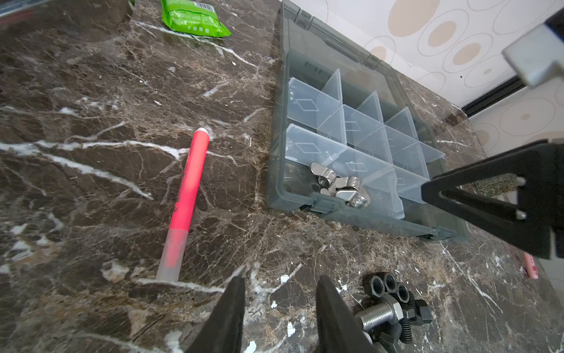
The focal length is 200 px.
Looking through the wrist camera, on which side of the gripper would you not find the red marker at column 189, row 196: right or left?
right

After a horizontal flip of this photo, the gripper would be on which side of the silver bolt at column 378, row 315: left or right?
right

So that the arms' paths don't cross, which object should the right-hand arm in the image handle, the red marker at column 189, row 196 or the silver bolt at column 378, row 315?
the silver bolt

